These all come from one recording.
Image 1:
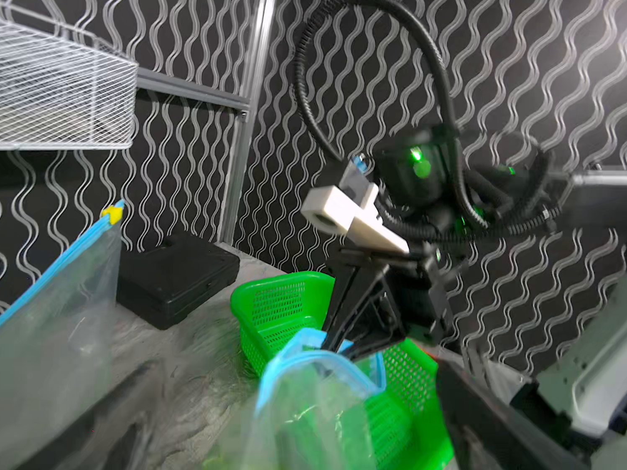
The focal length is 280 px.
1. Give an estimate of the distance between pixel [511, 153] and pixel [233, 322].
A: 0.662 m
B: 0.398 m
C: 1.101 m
A
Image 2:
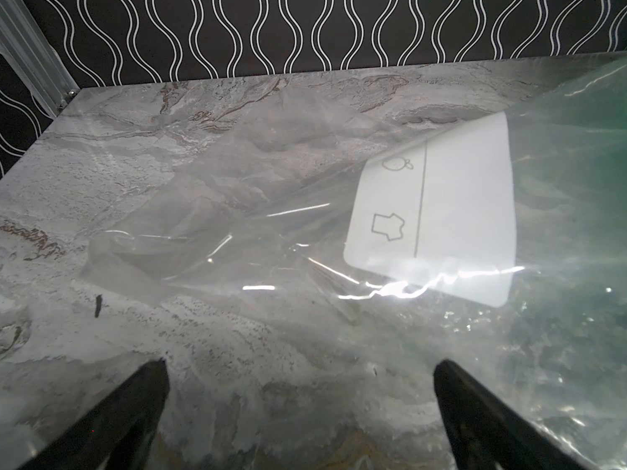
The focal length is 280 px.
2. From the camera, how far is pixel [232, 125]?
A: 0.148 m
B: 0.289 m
B
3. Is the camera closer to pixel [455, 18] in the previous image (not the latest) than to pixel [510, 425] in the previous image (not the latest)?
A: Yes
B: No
B
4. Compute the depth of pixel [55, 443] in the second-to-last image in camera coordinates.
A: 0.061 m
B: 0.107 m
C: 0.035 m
A
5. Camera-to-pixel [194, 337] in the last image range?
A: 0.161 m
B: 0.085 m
A
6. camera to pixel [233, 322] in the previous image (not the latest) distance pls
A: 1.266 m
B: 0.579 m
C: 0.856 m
B
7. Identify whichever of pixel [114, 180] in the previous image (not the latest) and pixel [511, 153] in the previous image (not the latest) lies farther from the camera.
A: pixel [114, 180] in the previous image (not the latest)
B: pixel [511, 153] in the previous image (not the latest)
B
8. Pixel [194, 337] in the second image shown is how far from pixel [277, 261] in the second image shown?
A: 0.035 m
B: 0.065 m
B
